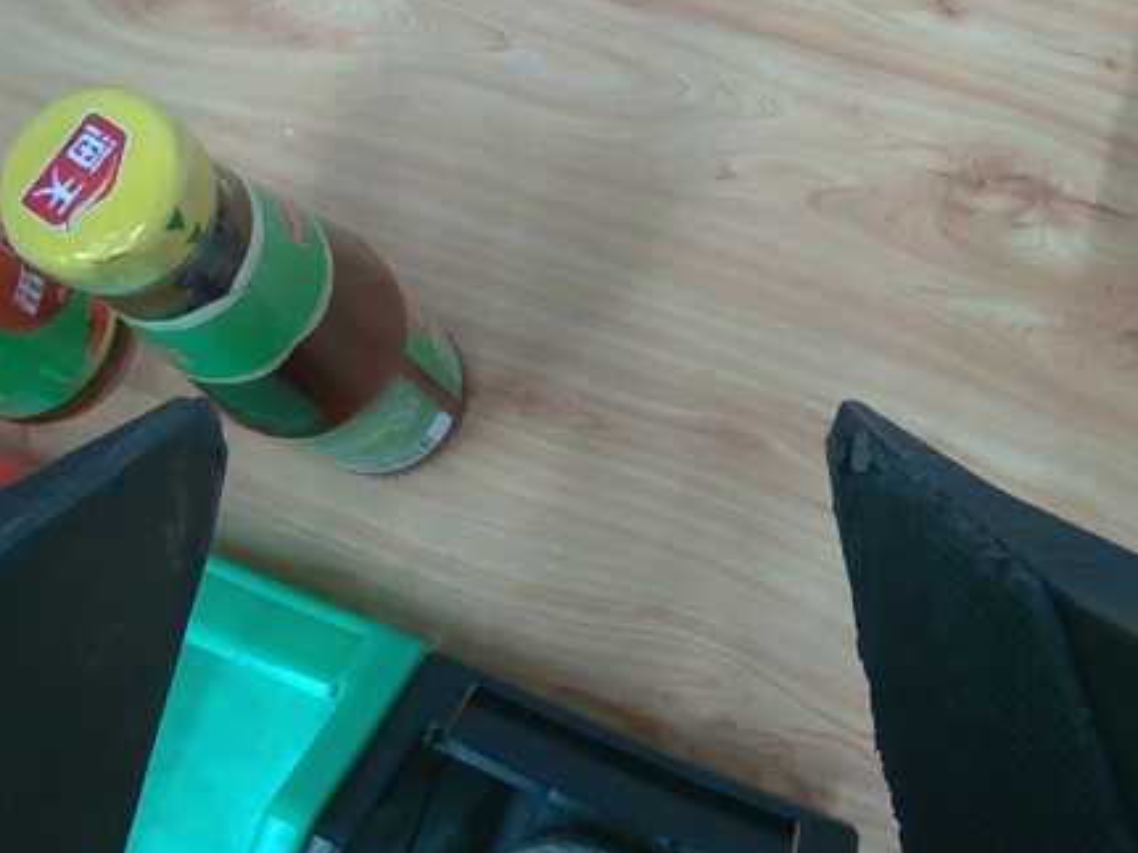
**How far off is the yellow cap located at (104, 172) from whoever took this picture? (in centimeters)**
17.9 cm

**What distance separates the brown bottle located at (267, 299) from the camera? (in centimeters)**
21.6 cm

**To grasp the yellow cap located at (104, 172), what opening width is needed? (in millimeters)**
34 mm

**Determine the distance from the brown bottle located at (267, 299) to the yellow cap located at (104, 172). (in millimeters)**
45 mm

